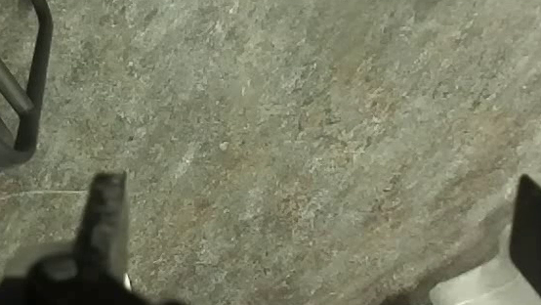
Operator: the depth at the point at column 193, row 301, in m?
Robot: 1.90 m
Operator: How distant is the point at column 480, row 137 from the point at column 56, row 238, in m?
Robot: 1.07 m
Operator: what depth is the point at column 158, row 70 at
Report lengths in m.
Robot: 1.52 m
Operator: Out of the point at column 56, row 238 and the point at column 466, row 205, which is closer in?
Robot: the point at column 56, row 238
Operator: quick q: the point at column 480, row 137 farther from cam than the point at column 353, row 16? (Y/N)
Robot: Y
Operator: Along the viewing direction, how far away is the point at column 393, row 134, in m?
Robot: 1.78 m
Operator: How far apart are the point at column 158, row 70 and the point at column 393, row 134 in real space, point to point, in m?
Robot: 0.61 m
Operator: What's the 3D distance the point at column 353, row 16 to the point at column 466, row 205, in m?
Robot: 0.68 m
